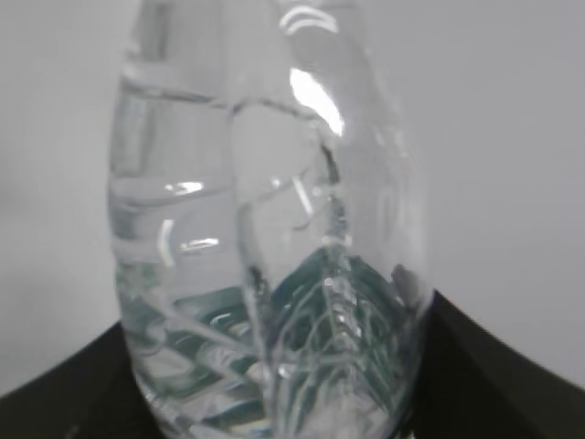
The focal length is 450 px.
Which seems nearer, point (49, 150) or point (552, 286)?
point (49, 150)

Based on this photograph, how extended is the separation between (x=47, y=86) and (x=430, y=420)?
239 millimetres

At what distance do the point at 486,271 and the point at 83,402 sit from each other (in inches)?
13.13

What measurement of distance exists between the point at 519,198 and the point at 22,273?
1.104 feet

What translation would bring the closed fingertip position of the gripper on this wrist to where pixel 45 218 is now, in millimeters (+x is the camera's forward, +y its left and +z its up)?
(115, 129, 18)

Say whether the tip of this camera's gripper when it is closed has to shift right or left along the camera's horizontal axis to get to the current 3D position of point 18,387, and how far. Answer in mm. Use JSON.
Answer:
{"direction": "left", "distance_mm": 134}

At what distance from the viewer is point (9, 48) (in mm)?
216

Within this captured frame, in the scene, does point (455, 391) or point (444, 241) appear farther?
point (444, 241)

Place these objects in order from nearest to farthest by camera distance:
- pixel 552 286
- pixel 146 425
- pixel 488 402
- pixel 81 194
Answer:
1. pixel 488 402
2. pixel 146 425
3. pixel 81 194
4. pixel 552 286

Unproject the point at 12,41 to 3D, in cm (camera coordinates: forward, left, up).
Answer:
(21.7, 13.6, 7.8)

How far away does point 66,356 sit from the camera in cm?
25.0

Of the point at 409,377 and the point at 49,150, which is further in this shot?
the point at 49,150

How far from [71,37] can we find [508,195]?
0.321 metres

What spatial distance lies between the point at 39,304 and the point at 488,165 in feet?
1.049

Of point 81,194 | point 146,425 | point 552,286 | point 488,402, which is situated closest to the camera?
point 488,402

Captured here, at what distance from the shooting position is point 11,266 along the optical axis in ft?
0.711

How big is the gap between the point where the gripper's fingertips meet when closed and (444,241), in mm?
265

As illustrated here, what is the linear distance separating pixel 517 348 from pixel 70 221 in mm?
313

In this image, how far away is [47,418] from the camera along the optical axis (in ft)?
0.202

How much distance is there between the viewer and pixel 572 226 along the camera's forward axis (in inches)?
13.38

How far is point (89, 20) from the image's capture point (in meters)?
0.269

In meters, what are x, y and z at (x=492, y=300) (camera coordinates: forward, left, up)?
(0.342, -0.149, -0.074)

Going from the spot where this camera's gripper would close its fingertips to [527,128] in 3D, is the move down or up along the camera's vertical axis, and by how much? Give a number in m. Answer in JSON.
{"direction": "up", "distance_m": 0.083}

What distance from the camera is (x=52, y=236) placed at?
24.1 cm

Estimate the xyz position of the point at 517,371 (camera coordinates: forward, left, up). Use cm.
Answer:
(7.3, -3.6, -2.7)

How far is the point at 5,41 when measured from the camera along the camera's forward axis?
214 millimetres

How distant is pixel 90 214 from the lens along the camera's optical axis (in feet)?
0.879
